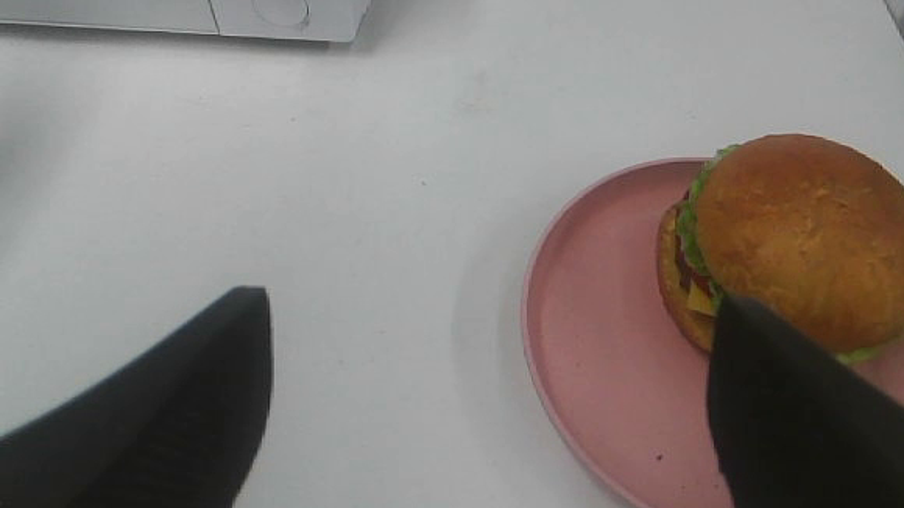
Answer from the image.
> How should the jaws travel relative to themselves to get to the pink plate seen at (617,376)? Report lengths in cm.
right by 6.2 cm, down by 16.6 cm, forward by 20.9 cm
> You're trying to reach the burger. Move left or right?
right
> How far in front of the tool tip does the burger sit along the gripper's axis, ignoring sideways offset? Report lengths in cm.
19.0 cm
